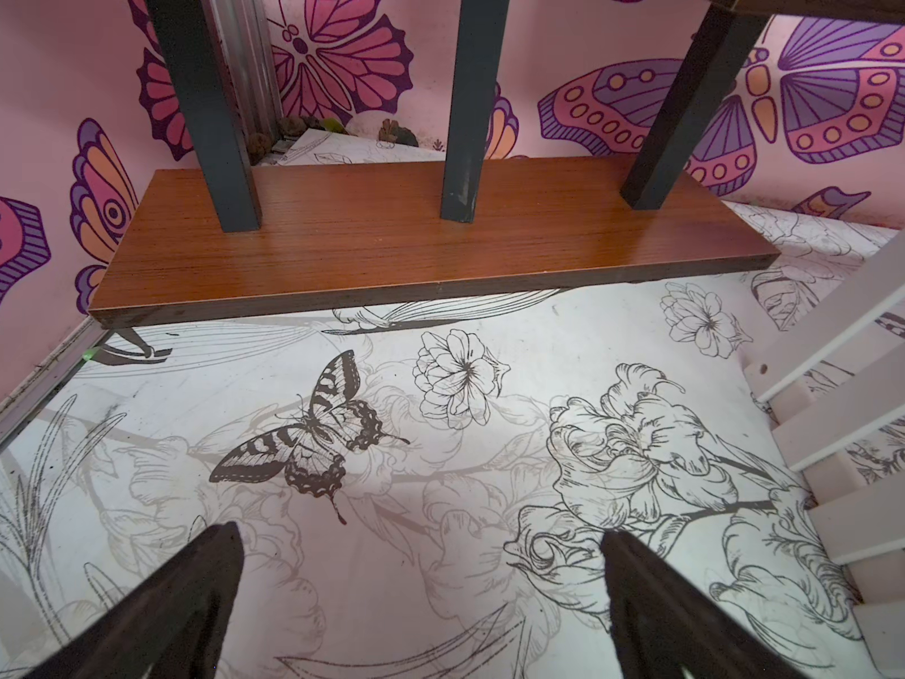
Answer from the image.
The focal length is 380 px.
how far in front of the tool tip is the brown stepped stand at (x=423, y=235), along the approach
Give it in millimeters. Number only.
211
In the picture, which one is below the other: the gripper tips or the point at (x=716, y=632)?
The point at (x=716, y=632).
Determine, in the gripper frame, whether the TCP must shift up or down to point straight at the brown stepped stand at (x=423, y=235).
up
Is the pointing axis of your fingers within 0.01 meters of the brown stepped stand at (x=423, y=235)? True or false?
False.
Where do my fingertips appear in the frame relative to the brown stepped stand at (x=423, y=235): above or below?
Below.
